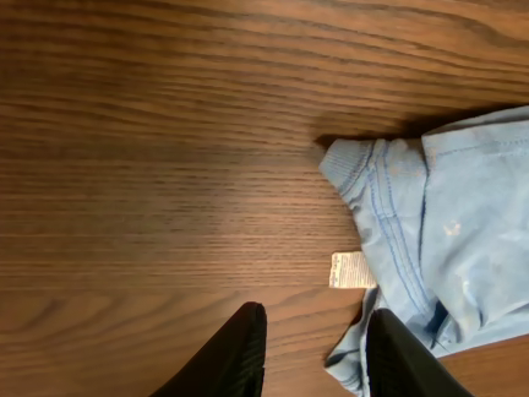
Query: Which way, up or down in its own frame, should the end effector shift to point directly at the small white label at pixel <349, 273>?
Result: Move down.
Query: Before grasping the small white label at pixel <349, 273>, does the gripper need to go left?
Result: no
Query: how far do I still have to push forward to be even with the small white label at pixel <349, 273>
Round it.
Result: Roughly 5 inches ahead of the tips.
